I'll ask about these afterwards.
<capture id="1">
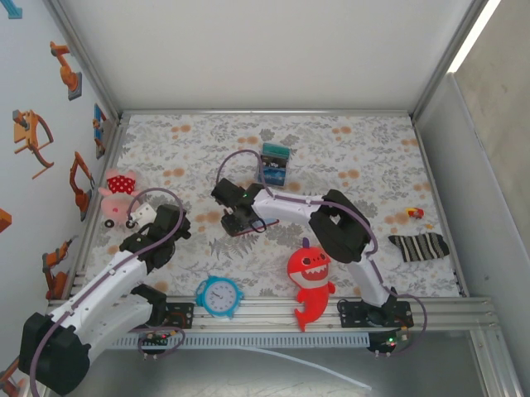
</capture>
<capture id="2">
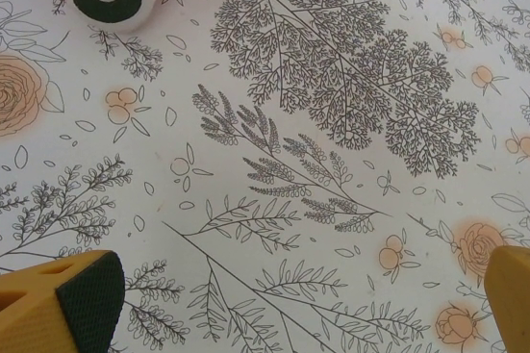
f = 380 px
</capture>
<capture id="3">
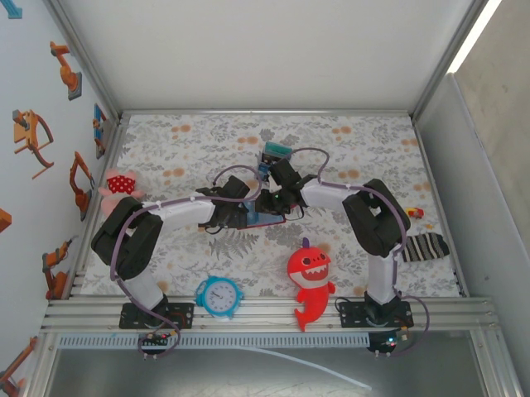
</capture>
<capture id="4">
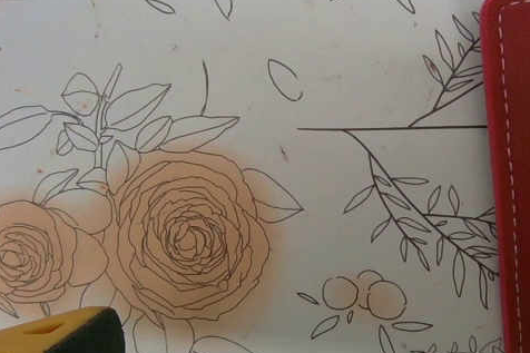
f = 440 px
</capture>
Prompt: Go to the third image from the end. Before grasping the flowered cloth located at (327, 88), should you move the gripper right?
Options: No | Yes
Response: Yes

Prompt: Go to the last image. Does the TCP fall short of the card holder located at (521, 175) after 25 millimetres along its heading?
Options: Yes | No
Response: No

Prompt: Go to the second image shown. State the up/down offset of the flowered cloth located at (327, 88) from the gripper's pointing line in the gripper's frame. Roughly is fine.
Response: up by 5 millimetres

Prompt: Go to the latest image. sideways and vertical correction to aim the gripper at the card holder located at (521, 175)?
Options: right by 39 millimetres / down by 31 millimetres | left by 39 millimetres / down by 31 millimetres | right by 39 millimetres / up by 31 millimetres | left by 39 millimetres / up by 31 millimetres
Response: right by 39 millimetres / up by 31 millimetres

